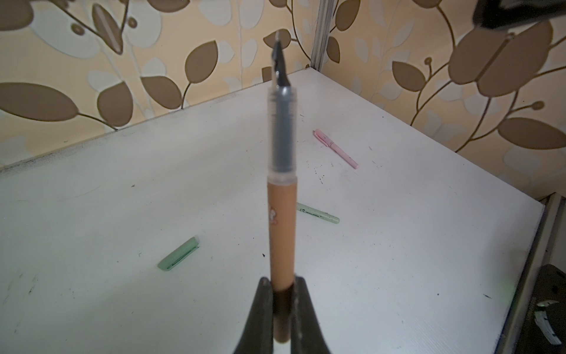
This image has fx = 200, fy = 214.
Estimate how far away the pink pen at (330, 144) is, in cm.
48.1
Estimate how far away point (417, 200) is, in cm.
39.3
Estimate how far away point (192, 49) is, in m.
0.491
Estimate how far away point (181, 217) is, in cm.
33.9
